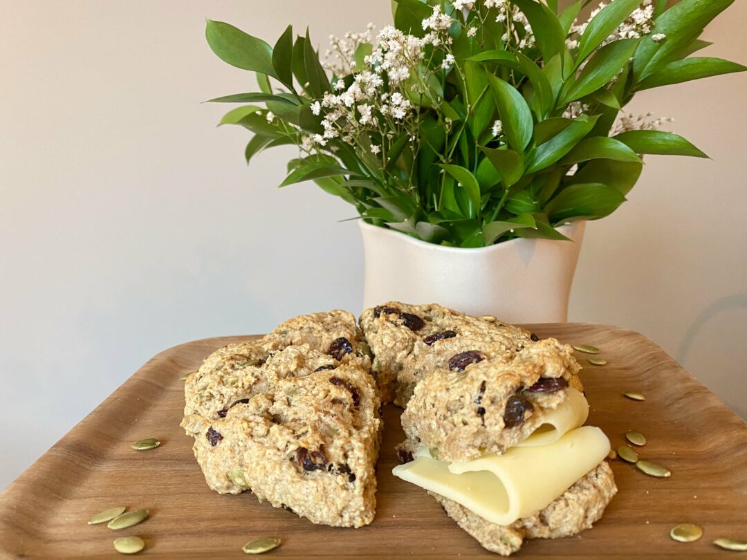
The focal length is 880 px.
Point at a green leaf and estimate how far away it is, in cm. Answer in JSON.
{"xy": [658, 143], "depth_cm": 47.8}
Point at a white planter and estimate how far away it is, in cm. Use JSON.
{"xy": [474, 274], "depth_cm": 51.0}
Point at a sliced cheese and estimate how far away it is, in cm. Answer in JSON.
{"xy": [512, 475], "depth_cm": 37.0}
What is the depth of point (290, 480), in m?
0.380
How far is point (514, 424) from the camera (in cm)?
37.5
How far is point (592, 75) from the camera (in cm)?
46.0
